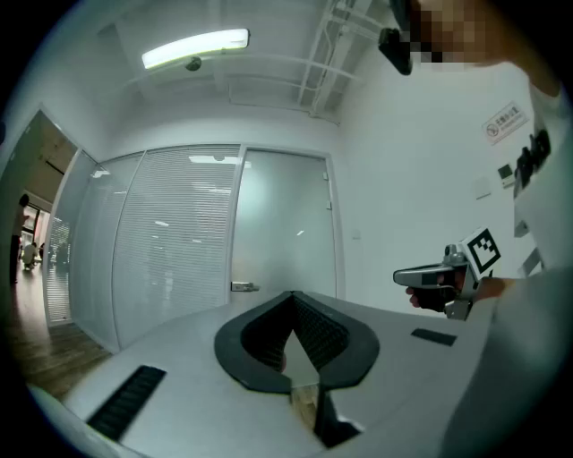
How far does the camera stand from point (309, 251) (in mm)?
1140

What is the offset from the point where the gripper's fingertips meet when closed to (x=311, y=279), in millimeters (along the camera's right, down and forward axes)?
(187, 384, 971)

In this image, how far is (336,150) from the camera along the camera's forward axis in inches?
59.61

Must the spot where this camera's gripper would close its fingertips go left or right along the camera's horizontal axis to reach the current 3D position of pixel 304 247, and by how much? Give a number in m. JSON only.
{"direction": "right", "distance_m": 0.138}

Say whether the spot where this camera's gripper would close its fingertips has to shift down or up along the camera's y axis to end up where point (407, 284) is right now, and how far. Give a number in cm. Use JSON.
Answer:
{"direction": "down", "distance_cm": 4.8}

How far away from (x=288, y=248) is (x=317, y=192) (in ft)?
2.059

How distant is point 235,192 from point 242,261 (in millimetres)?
586

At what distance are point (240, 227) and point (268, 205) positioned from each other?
310 millimetres

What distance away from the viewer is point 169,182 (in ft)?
3.308

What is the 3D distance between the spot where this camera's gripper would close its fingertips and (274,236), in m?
1.012

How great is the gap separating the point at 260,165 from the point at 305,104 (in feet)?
5.090

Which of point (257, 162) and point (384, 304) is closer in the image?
point (384, 304)

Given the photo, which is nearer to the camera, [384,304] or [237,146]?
[384,304]

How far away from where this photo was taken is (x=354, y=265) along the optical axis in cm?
114.6

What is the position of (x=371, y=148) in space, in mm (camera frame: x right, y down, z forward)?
(838, -803, 1121)

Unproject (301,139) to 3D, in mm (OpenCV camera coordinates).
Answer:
(159, -1044, 1439)

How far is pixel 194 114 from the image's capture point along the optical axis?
4.164 ft

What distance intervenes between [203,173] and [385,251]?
5.601 feet

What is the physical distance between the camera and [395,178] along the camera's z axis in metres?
0.865

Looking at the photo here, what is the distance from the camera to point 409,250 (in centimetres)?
71.8

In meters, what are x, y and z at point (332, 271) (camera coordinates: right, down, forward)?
(0.396, 0.391, 1.134)

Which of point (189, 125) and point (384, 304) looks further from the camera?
point (189, 125)

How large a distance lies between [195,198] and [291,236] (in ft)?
2.967

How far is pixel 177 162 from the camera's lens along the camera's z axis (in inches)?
42.03

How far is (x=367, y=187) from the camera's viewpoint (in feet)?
3.856
